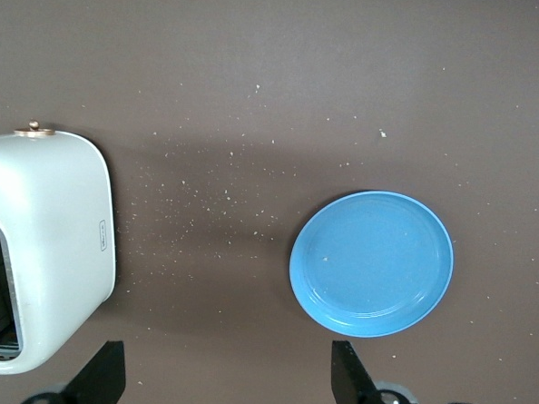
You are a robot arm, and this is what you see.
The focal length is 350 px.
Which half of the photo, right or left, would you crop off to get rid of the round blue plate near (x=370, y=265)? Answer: right
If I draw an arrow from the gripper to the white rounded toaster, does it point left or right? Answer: left
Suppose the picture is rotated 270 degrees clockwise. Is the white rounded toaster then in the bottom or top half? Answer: bottom
